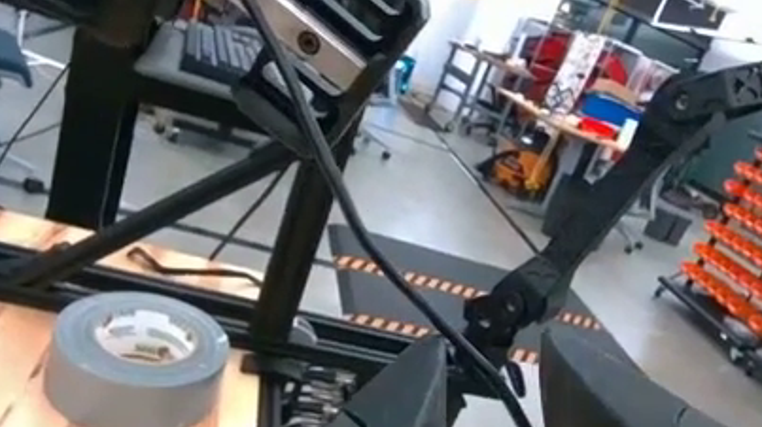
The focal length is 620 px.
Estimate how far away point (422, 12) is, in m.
0.154
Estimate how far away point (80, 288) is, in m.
0.600
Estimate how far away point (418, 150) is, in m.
5.247
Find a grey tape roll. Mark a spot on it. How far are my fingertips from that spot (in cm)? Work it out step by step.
Where the fingertips would meet: pixel (489, 362), depth ≈ 11.0 cm
Grey tape roll: pixel (138, 352), depth ≈ 50.8 cm
Forward = object depth − fingertip depth = 50.8 − 11.0 = 39.8 cm
Right of the fingertips ≈ -25.5 cm
Down from the fingertips ≈ 6.2 cm
Total distance = √(forward² + right² + down²) = √(39.8² + (-25.5)² + 6.2²) = 47.7 cm
